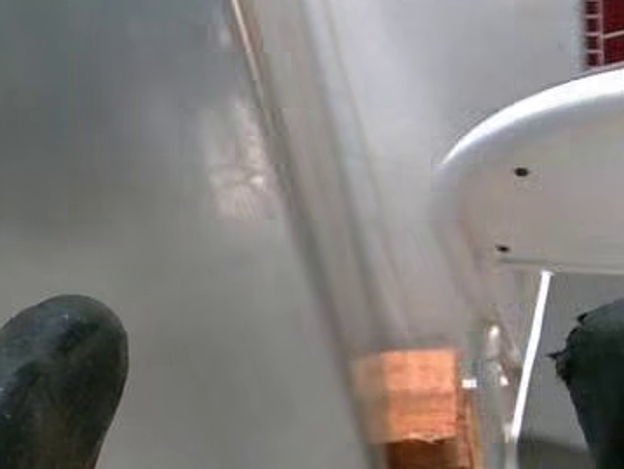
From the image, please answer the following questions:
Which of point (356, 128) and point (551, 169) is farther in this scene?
point (356, 128)

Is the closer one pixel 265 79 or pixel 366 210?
pixel 265 79

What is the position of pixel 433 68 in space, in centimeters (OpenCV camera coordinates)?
(14.6, -19.9, 88.4)

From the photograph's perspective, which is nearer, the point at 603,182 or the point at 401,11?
the point at 603,182

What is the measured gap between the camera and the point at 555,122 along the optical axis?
33.3 cm

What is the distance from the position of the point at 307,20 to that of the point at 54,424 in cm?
84.1

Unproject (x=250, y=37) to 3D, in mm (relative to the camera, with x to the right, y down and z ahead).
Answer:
(-43, -134, 496)

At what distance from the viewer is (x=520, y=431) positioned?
0.592 m

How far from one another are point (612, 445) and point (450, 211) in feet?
1.072

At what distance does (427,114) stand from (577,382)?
83.3 cm

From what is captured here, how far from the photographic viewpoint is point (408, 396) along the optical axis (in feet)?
2.976

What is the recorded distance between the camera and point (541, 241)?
406 millimetres

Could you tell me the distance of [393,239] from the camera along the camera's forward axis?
3.229 ft

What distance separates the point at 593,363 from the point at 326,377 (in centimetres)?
51.8

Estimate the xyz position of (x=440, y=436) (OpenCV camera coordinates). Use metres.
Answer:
(0.157, 0.249, 0.857)

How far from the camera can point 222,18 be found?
0.475m

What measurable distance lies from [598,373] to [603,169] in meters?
0.278

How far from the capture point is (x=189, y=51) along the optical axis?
1.577 ft

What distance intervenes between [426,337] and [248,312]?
538 mm

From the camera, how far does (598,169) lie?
34.8 cm

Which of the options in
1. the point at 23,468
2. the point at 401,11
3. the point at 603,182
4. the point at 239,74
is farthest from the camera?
the point at 401,11

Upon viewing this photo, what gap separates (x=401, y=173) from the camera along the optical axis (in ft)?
3.095

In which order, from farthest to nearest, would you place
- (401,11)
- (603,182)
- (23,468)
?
(401,11) > (603,182) > (23,468)
